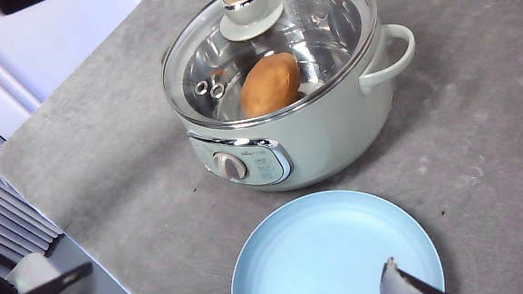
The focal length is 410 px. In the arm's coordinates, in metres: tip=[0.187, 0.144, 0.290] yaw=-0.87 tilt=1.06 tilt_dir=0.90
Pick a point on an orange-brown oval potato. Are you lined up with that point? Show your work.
Orange-brown oval potato: at (271, 83)
Where the gripper would land if it went straight down: below the picture
Offset right in the picture ≈ -0.022 m
Offset up in the picture ≈ 0.309 m
Picture right, in the arm's axes = (cos(yaw), sin(yaw)) = (cos(-0.87), sin(-0.87)) = (0.645, -0.764)
Picture up, in the arm's axes = (-sin(yaw), cos(yaw)) = (0.764, 0.645)
Move = offset right × picture right + offset up × picture up = -0.022 × (0.645, -0.764) + 0.309 × (0.764, 0.645) = (0.222, 0.216) m
New position = tip + move = (0.187, 0.144) + (0.222, 0.216) = (0.409, 0.360) m
Length of the move = √(0.222² + 0.216²) = 0.310 m
Lined up (within 0.02 m)? 0.310 ≥ 0.02, so no
